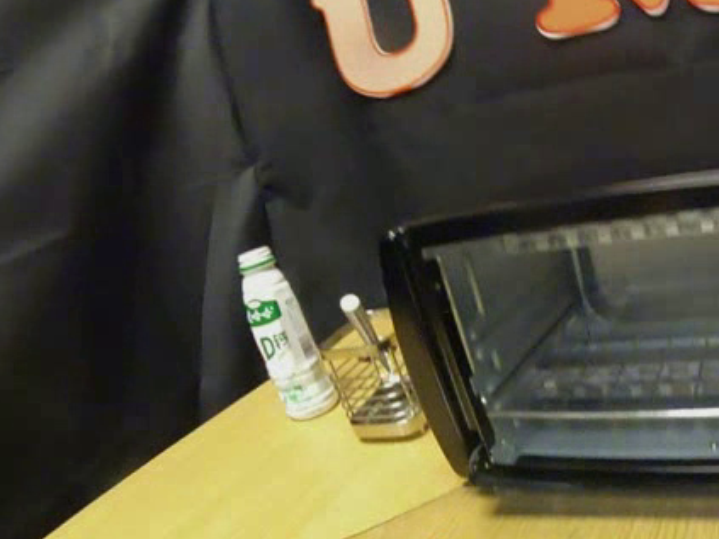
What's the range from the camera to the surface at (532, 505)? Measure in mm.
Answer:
~267 millimetres
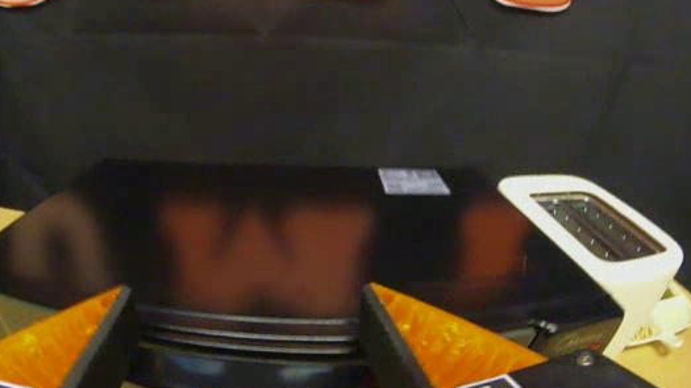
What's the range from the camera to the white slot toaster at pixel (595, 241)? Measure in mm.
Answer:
~306 millimetres
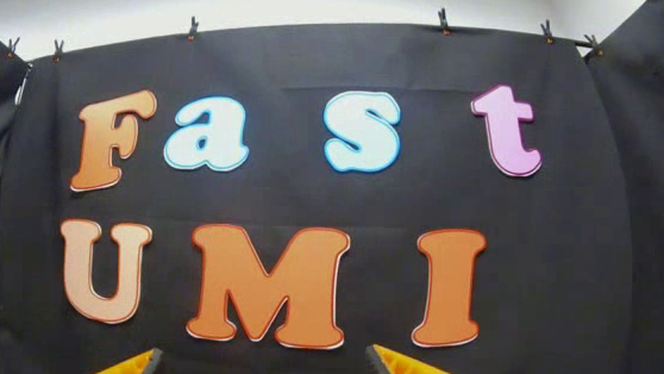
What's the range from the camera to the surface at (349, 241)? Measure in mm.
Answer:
~817 millimetres
